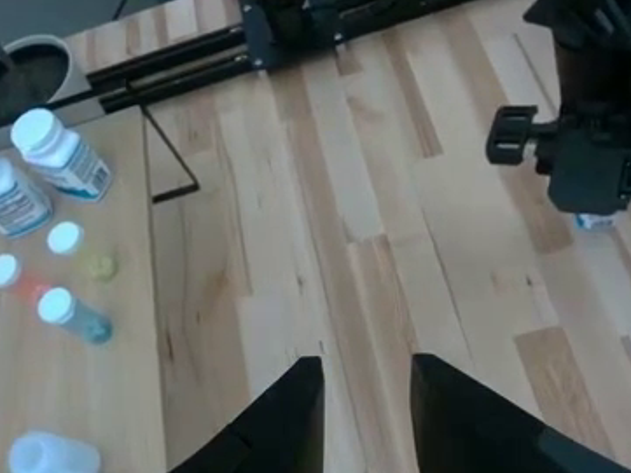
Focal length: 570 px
1. How wide is the white bottle at <53, 147>, so I know how far to open the claw (centimetres)? Number only.
4.4
2. what depth is the white bottle at <53, 147> at
(Unit: centimetres) Number only.
46.7
